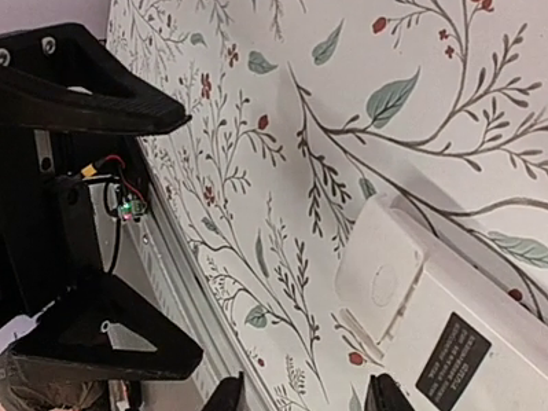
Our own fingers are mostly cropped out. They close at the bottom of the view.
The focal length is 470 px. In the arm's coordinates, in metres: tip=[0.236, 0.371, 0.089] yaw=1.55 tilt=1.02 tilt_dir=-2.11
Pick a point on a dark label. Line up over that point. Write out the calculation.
Dark label: at (459, 352)
Going straight down, the gripper lands at: (472, 326)
Gap right in the picture ≈ -0.005 m
Gap up in the picture ≈ -0.010 m
Picture right, in the arm's axes = (cos(yaw), sin(yaw)) = (cos(1.55), sin(1.55)) = (0.021, 1.000)
Picture up, in the arm's axes = (-sin(yaw), cos(yaw)) = (-1.000, 0.021)
Move = gap right × picture right + gap up × picture up = -0.005 × (0.021, 1.000) + (-0.010) × (-1.000, 0.021) = (0.010, -0.005) m
New position = tip + move = (0.236, 0.371) + (0.010, -0.005) = (0.246, 0.366) m
Length of the move = √(0.010² + (-0.005)²) = 0.011 m
Lined up before the move (within 0.02 m)? 0.011 < 0.02, so yes
